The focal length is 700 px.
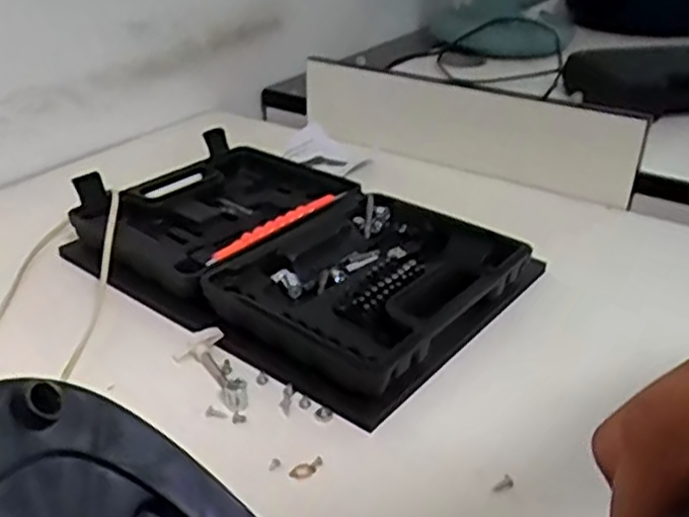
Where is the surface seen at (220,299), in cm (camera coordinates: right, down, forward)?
(-8.8, 2.9, 49.9)

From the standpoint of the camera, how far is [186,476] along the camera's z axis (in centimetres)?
22.0

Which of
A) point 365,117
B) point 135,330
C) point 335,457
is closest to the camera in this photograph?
point 335,457

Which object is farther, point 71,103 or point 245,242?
point 71,103

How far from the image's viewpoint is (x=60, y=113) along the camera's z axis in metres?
0.771

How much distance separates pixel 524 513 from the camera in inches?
14.85

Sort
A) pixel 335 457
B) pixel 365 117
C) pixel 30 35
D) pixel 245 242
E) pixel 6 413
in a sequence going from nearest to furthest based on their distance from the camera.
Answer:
1. pixel 6 413
2. pixel 335 457
3. pixel 245 242
4. pixel 30 35
5. pixel 365 117

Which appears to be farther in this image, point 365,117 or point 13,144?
point 365,117

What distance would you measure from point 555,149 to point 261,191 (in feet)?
0.999

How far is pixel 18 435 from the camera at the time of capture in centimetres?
18.1

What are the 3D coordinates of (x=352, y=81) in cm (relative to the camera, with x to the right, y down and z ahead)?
(0.9, -21.6, 85.6)

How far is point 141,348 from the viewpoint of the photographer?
499 millimetres

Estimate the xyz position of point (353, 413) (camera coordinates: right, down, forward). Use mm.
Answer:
(5, 96, 435)

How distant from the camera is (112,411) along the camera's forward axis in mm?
212

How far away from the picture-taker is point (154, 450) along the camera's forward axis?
216 millimetres

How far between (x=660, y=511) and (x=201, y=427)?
358 millimetres

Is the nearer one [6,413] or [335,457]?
[6,413]

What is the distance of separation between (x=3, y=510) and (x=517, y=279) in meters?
0.454

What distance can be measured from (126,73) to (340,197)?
349mm

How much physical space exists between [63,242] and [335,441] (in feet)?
1.082

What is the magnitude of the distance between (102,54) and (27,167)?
0.154 m

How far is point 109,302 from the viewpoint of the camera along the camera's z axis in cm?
54.7

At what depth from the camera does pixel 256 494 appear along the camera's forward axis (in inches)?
15.73
